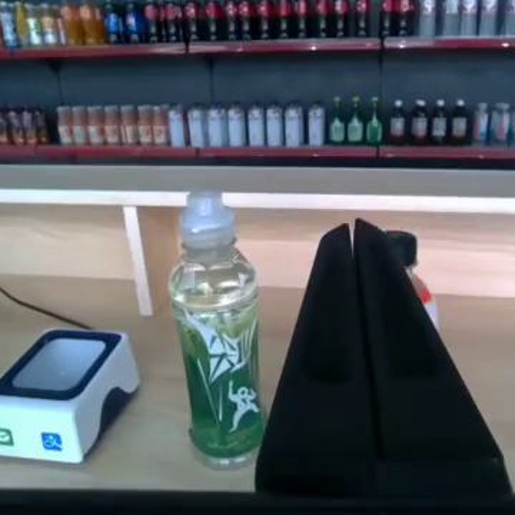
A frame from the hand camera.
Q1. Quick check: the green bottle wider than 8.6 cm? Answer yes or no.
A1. no

